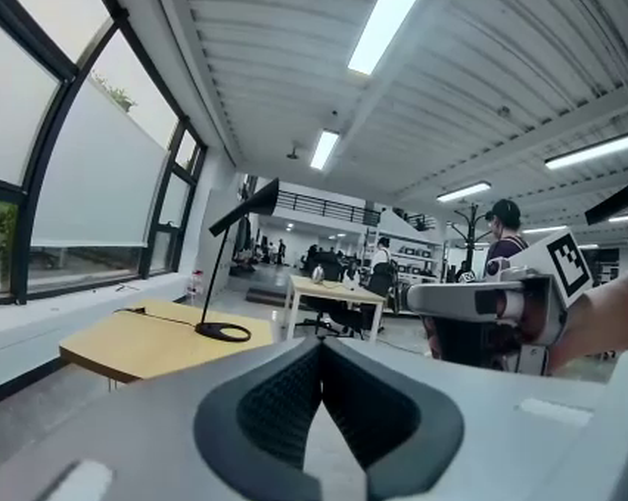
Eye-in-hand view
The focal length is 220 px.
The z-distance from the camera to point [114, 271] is 1940mm.
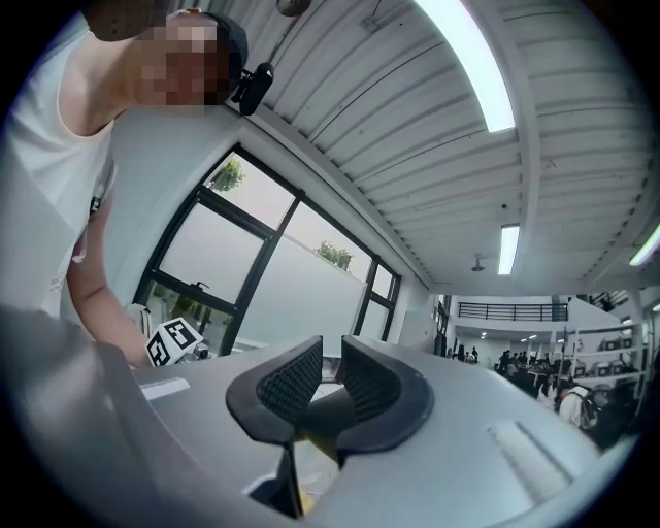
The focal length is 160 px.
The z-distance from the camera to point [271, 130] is 1208mm.
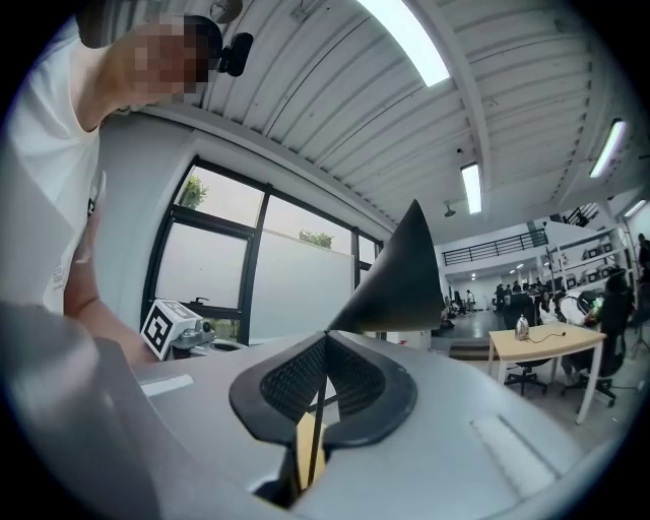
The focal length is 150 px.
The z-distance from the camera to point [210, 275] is 1220mm.
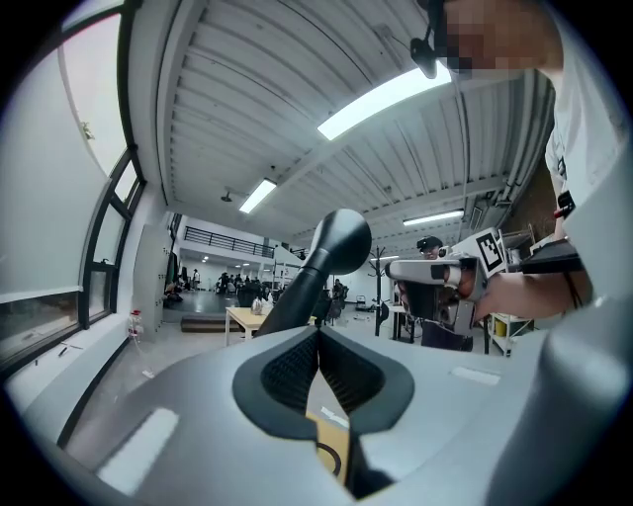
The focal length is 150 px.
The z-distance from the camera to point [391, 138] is 1427mm.
